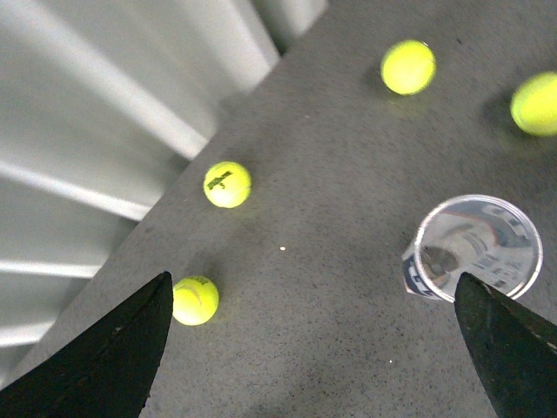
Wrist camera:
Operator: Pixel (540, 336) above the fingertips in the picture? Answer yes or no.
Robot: No.
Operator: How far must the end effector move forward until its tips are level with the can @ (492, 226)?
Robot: Looks like 0.154 m.
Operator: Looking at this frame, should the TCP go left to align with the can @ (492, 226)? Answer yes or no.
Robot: no
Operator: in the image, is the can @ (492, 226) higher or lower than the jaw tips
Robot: In the image, the can @ (492, 226) appears higher than the jaw tips.
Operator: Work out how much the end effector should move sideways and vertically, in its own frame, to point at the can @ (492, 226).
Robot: Move the gripper 0.161 m to the right and 0.076 m down.
